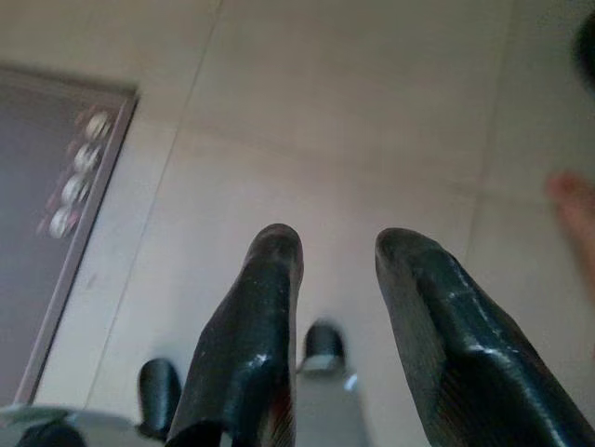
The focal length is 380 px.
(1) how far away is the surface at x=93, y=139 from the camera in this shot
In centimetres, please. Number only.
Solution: 75.2
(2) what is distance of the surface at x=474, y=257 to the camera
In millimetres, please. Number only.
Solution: 655
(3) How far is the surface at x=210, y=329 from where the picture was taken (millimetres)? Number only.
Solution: 63
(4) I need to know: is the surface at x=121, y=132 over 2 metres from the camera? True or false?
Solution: False.
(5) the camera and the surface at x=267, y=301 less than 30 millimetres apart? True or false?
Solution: False.
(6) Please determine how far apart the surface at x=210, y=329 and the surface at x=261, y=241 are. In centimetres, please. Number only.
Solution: 2.6
